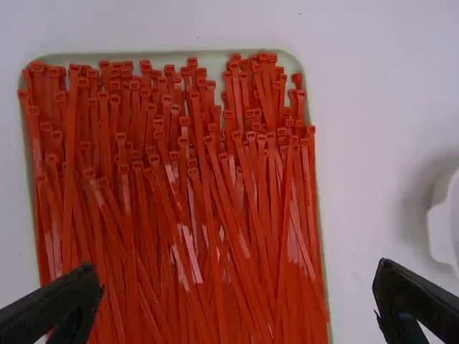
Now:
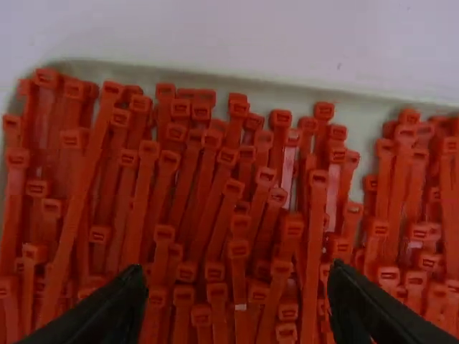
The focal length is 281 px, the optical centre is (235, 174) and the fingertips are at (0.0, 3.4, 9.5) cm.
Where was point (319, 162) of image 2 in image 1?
[194, 88]
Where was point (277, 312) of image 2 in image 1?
[187, 163]
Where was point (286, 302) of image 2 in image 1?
[190, 158]
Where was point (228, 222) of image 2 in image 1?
[152, 124]
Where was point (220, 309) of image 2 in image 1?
[157, 167]
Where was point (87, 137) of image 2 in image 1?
[67, 95]
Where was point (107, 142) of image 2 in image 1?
[79, 96]
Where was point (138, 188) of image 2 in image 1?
[101, 116]
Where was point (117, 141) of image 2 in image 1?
[84, 95]
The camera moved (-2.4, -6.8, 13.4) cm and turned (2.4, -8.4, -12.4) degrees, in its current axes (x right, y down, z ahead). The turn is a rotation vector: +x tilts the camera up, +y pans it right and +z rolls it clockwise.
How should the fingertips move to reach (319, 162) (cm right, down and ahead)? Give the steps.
In image 1: (194, 88)
Lens distortion: small
Corrected for the turn = (194, 88) rotated by (-2.4, 8.4, 12.4) degrees = (253, 99)
Parallax in x = 253 − 319 = -66 px
Pixels from centre = 253 − 235 = 18 px
Depth = (focal length × move right − pixels from centre × move ahead) ÷ parallax = (281 × (-2.4) − 18 × 13.4) ÷ (-66) = (-674.4 − 241.2) ÷ (-66) = -915.6 ÷ (-66) = 13.9 cm
Right of the camera = (x − centre x) × depth ÷ focal length = (319 − 235) × 13.9 ÷ 281 = 4.2 cm
Down from the camera = (y − centre y) × depth ÷ focal length = (162 − 174) × 13.9 ÷ 281 = -0.6 cm
From the fingertips = (right, down, depth) − fingertips = (4.2, -0.6, 13.9) − (0.0, 3.4, 9.5) = (4.2, -4.0, 4.4) cm
Between the fingers? no
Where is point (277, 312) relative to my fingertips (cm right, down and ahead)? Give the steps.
In image 1: (187, 163)
Lens distortion: small
Corrected for the turn = (187, 163) rotated by (-2.4, 8.4, 12.4) degrees = (231, 169)
Parallax in y = 169 − 312 = -143 px
Pixels from centre = 169 − 174 = -5 px
Depth = (focal length × move down − pixels from centre × move ahead) ÷ parallax = (281 × (-6.8) − (-5) × 13.4) ÷ (-143) = (-1910.8 − (-67)) ÷ (-143) = -1843.8 ÷ (-143) = 12.9 cm
Right of the camera = (x − centre x) × depth ÷ focal length = (277 − 235) × 12.9 ÷ 281 = 1.9 cm
Down from the camera = (y − centre y) × depth ÷ focal length = (312 − 174) × 12.9 ÷ 281 = 6.3 cm
From the fingertips = (right, down, depth) − fingertips = (1.9, 6.3, 12.9) − (0.0, 3.4, 9.5) = (1.9, 2.9, 3.4) cm
Between the fingers? no
